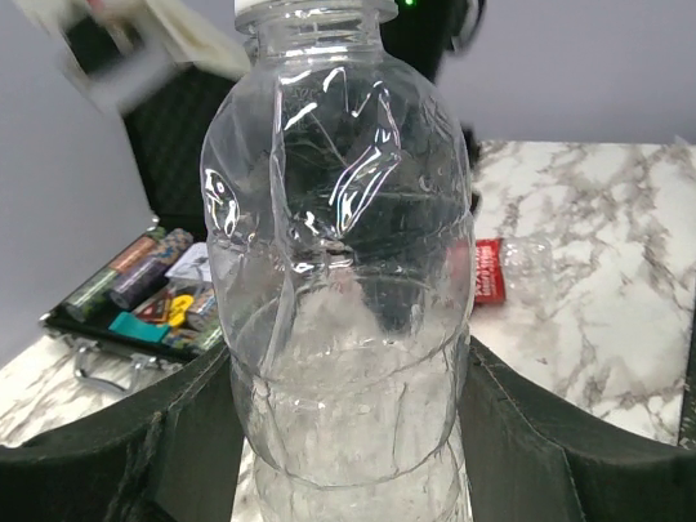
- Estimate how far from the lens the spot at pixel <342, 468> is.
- approx. 10.1 centimetres
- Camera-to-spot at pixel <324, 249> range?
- approx. 9.0 centimetres
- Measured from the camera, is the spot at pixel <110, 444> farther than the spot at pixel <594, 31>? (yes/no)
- no
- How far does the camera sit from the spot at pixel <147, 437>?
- approx. 7.9 centimetres
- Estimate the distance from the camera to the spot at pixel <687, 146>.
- approx. 64.2 centimetres
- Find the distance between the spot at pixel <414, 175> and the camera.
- approx. 9.2 centimetres
